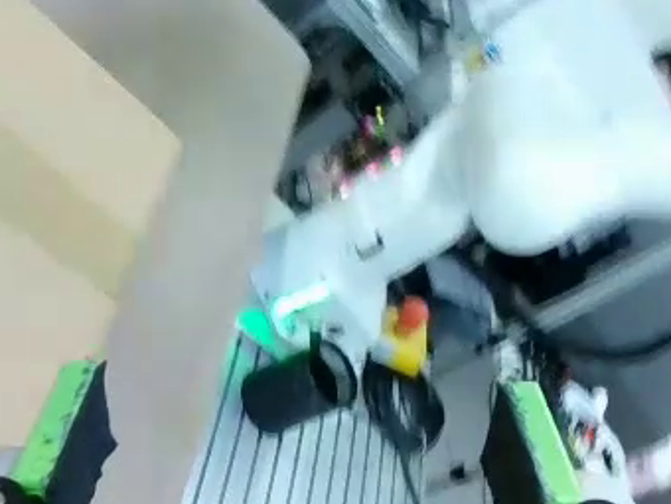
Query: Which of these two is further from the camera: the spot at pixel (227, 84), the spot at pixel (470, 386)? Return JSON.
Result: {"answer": "spot at pixel (470, 386)"}
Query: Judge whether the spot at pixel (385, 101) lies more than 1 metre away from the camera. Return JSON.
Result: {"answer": true}
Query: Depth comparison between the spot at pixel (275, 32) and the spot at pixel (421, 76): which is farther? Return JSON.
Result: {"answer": "spot at pixel (421, 76)"}
